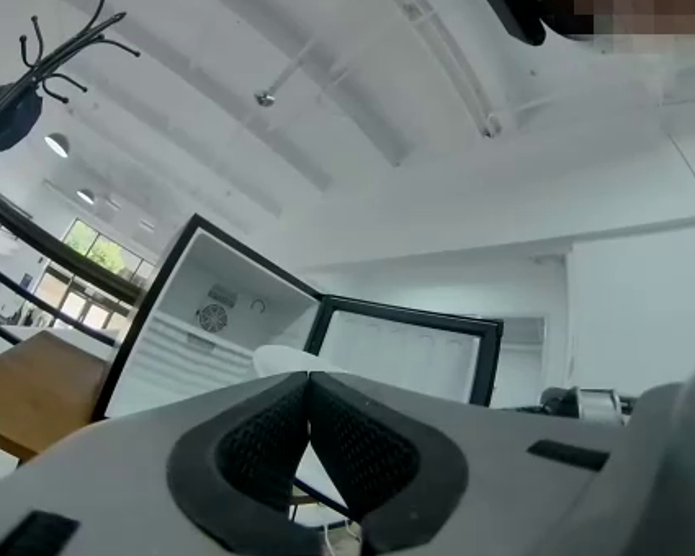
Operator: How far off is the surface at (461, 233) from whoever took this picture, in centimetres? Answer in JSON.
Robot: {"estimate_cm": 291}
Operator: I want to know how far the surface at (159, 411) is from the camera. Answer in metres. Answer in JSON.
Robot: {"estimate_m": 0.06}
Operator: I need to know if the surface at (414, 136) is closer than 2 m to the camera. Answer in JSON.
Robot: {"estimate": false}
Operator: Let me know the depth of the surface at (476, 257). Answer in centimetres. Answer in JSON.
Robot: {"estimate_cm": 288}
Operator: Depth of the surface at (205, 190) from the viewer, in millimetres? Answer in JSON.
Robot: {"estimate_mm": 4195}
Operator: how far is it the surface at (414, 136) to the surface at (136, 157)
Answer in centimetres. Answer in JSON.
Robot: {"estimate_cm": 508}
